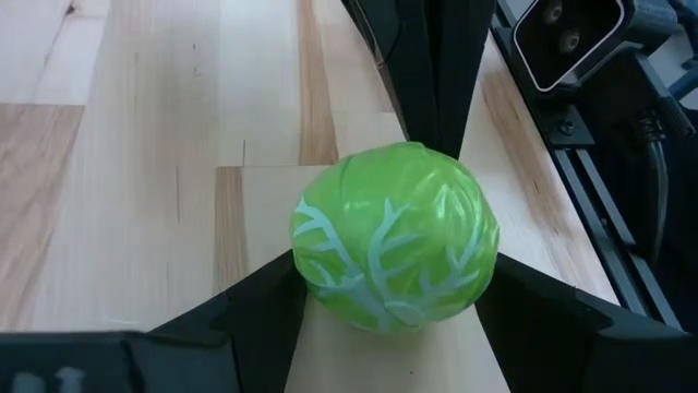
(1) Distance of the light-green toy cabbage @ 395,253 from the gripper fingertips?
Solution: 4 cm from the fingertips.
